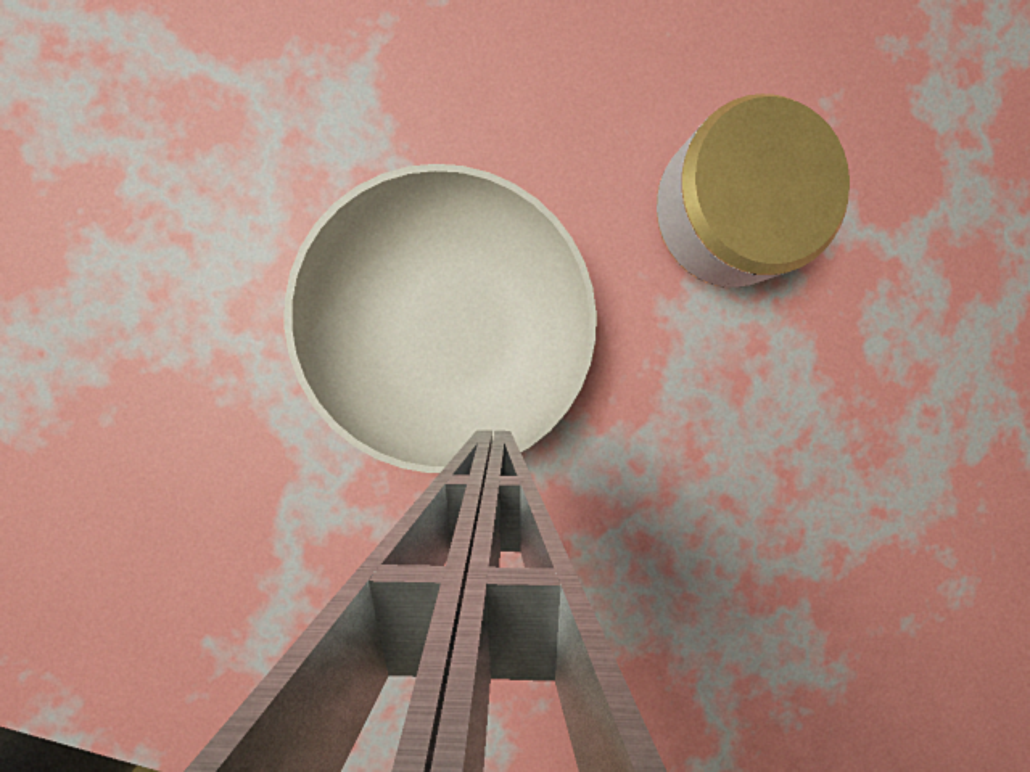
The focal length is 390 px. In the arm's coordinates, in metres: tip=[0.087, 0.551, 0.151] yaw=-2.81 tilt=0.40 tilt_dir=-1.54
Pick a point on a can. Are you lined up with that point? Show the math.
Can: at (753, 192)
Going straight down, the gripper lands at: (488, 424)
Offset right in the picture ≈ 0.122 m
Offset up in the picture ≈ 0.110 m
Picture right, in the arm's axes = (cos(yaw), sin(yaw)) = (cos(-2.81), sin(-2.81)) = (-0.946, -0.326)
Picture up, in the arm's axes = (-sin(yaw), cos(yaw)) = (0.326, -0.946)
Move = offset right × picture right + offset up × picture up = 0.122 × (-0.946, -0.326) + 0.110 × (0.326, -0.946) = (-0.080, -0.144) m
Target = tip + move = (0.087, 0.551) + (-0.080, -0.144) = (0.007, 0.407) m
Length of the move = √((-0.080)² + (-0.144)²) = 0.165 m
Lined up (within 0.02 m)? 0.165 ≥ 0.02, so no
